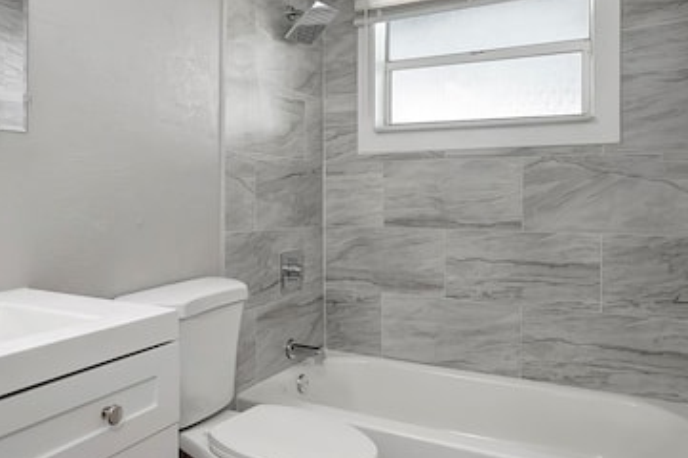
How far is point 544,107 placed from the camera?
2.47 metres

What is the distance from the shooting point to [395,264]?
2700 mm

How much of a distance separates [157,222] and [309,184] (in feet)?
3.43

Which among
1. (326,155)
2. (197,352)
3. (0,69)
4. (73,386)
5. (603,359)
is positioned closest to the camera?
(73,386)

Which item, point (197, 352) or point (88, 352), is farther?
point (197, 352)

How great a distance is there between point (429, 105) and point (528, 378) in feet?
4.47

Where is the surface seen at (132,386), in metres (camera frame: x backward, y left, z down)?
(-1.08, 0.45, 0.33)

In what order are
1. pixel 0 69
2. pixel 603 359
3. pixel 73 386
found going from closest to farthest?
pixel 73 386 < pixel 0 69 < pixel 603 359

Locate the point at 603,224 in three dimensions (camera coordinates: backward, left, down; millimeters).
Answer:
(-2321, -1075, -28)

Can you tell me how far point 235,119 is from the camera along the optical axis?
2129 mm

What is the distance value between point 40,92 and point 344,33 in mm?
1731

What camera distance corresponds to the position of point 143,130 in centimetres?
171

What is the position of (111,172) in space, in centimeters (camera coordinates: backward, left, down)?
(-160, 74, -18)

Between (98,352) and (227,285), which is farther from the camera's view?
(227,285)

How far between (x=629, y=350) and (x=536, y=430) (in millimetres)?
511

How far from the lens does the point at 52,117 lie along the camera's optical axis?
1405mm

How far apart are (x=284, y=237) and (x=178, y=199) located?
713 millimetres

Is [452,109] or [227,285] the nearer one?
[227,285]

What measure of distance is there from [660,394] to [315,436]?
1.52 m

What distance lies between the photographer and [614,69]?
228 cm

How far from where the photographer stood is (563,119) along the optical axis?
7.71 feet

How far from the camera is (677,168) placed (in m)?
2.21

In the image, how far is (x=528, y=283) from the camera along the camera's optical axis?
245 centimetres
